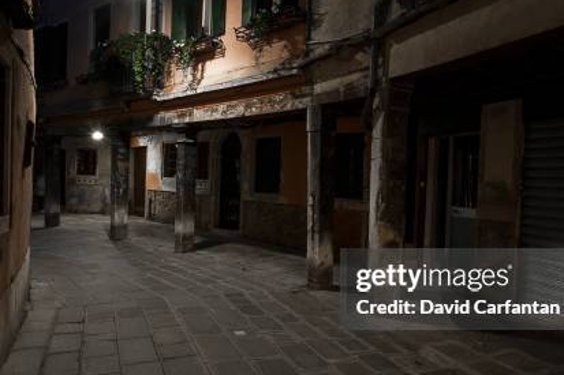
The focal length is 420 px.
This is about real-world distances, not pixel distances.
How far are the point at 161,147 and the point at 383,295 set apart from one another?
11.1 metres

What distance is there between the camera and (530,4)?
12.3 feet

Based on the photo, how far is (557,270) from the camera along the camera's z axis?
567cm

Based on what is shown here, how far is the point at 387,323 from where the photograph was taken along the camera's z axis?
5336mm

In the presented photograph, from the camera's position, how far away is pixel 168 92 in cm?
946

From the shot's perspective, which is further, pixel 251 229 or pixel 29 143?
pixel 251 229

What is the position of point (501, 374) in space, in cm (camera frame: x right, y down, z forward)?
(206, 176, 405)

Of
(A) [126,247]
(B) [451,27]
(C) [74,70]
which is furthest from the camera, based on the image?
(C) [74,70]

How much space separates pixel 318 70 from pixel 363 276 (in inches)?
138

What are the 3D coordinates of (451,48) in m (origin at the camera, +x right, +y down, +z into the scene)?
(1.77, -1.46, 4.58)

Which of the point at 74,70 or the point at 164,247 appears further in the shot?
the point at 74,70

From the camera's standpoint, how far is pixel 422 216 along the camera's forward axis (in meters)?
8.02

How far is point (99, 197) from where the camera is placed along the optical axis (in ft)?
55.7

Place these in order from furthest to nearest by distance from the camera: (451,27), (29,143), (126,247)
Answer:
(126,247), (29,143), (451,27)

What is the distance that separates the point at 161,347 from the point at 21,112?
3063 millimetres

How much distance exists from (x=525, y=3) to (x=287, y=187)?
739 cm

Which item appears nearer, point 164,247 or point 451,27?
point 451,27

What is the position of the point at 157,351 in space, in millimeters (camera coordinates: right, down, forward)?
(-1272, 1674, 4252)

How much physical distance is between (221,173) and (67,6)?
23.5ft

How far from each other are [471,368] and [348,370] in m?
1.21

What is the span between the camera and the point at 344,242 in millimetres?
9471

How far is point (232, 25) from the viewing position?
824 centimetres

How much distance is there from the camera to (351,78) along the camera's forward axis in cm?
609
